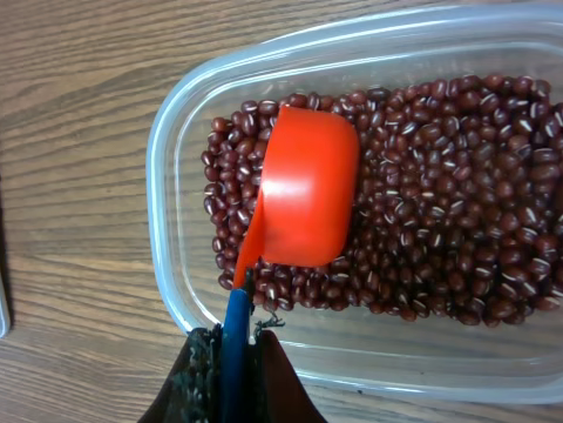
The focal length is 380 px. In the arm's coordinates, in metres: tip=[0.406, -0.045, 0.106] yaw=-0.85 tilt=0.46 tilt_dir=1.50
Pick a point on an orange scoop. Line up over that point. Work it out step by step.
Orange scoop: at (297, 233)
Where the gripper would land: (305, 270)
Error right in the image ≈ 0.001 m
Error up in the image ≈ 0.021 m
Image right, in the arm's axes = (cos(yaw), sin(yaw)) = (cos(-0.85), sin(-0.85)) = (0.660, -0.751)
Image up, in the arm's axes = (-sin(yaw), cos(yaw)) = (0.751, 0.660)
Move = error right · image right + error up · image up = 0.001 · (0.660, -0.751) + 0.021 · (0.751, 0.660) = (0.016, 0.013) m
Goal = tip + move = (0.406, -0.045) + (0.016, 0.013) = (0.422, -0.032) m
Distance to move = √(0.016² + 0.013²) = 0.021 m
Lined up before moving (within 0.02 m)? 0.021 ≥ 0.02, so no
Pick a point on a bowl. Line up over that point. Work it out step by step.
Bowl: at (549, 360)
Where the gripper would land: (305, 270)
Error right in the image ≈ 0.105 m
Error up in the image ≈ -0.040 m
Image right, in the arm's axes = (cos(yaw), sin(yaw)) = (cos(-0.85), sin(-0.85)) = (0.660, -0.751)
Image up, in the arm's axes = (-sin(yaw), cos(yaw)) = (0.751, 0.660)
Move = error right · image right + error up · image up = 0.105 · (0.660, -0.751) + (-0.040) · (0.751, 0.660) = (0.039, -0.105) m
Goal = tip + move = (0.406, -0.045) + (0.039, -0.105) = (0.445, -0.150) m
Distance to move = √(0.039² + (-0.105)²) = 0.112 m
Lined up before moving (within 0.02 m)? 0.112 ≥ 0.02, so no
